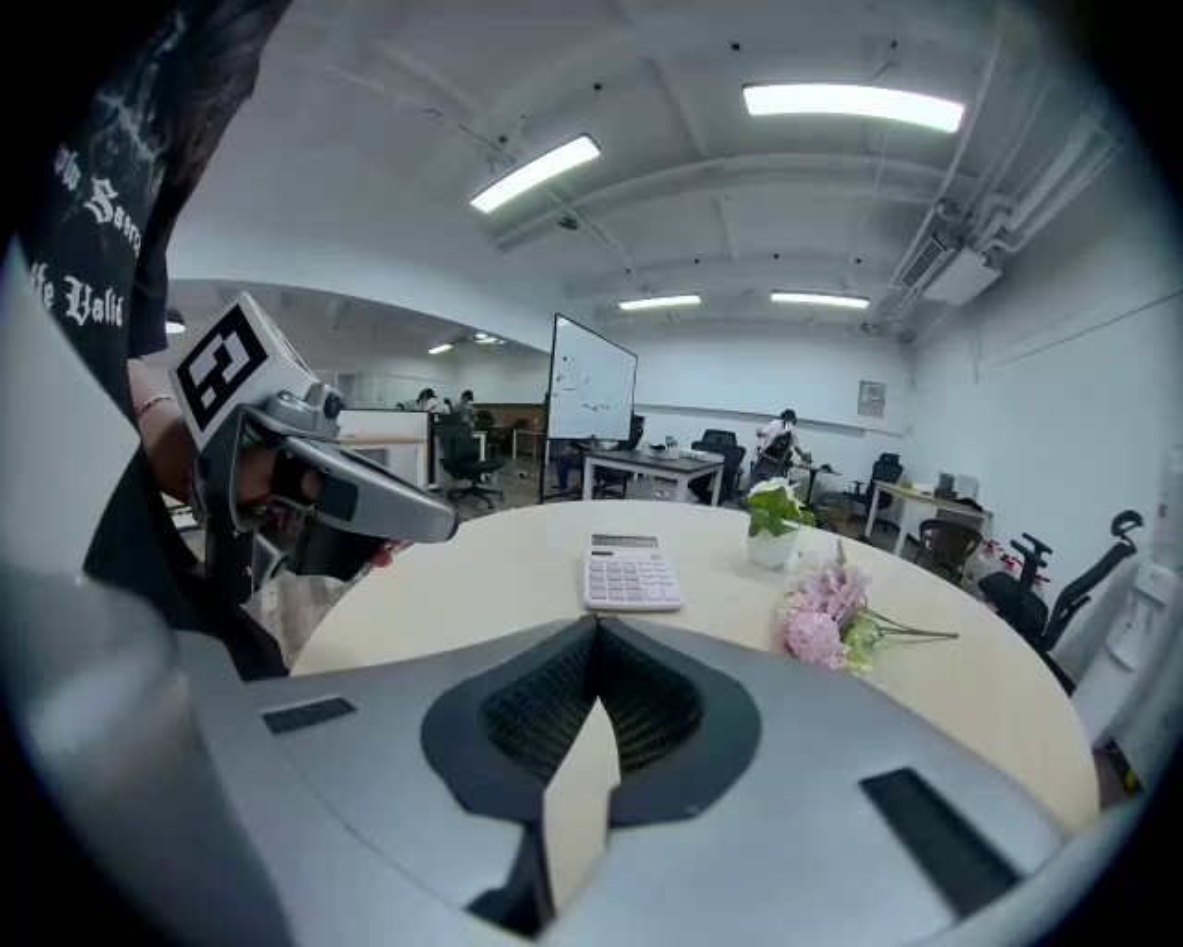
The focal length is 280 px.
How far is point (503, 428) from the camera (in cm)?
555.1
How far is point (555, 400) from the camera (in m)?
2.046
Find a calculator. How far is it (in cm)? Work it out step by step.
Pixel: (625, 570)
Edges: (584, 571), (673, 574)
Size in pixels = √((673 - 584)² + (574 - 571)²) = 89 px
True size ≈ 11.8 cm
Distance = focal length × true size / size in pixels = 280 × 11.8 / 89 = 37.1 cm
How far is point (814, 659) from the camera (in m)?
0.182
